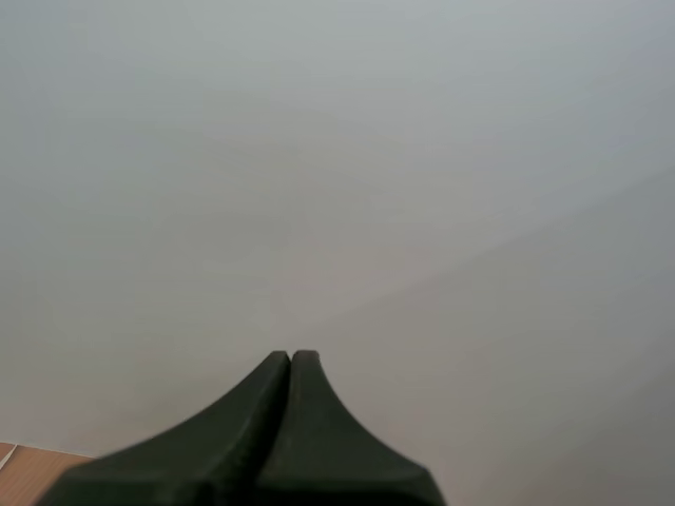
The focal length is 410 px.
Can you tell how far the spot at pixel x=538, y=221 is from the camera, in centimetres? 34.2 cm
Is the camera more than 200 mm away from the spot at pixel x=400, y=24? yes
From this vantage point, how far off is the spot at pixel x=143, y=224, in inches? 15.1 in
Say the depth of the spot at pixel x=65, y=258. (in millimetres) 415 mm
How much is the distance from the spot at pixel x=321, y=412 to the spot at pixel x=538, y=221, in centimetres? 31.9 cm
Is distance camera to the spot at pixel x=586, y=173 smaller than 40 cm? yes
